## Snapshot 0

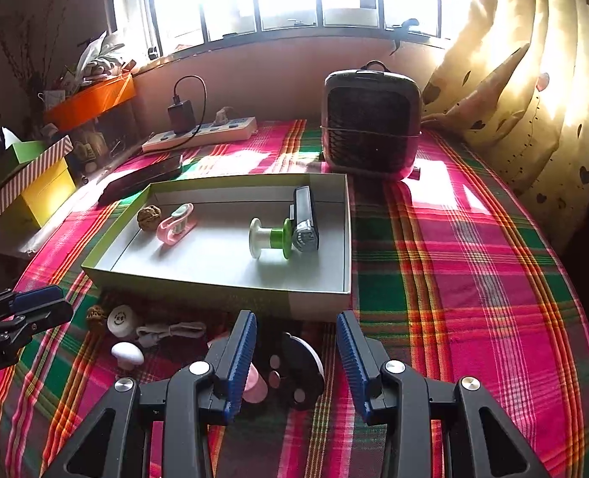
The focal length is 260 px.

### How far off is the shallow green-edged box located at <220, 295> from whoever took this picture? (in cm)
16.8

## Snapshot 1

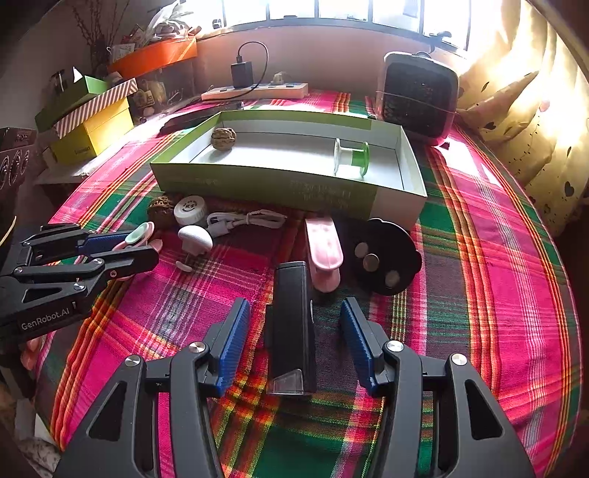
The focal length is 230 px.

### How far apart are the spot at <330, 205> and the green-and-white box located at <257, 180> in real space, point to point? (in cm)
5.8

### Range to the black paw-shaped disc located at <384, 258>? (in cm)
12.4

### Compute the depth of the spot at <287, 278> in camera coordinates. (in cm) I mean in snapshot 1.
11.3

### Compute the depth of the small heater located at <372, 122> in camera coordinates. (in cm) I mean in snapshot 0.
25.9

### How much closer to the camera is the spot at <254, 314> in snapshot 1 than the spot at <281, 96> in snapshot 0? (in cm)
41.9

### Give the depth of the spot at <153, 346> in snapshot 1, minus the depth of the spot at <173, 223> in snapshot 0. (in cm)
-13.2

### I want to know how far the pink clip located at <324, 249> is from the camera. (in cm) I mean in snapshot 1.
12.6

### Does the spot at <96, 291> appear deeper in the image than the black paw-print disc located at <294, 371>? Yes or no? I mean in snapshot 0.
yes

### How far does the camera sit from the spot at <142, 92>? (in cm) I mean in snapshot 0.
55.9

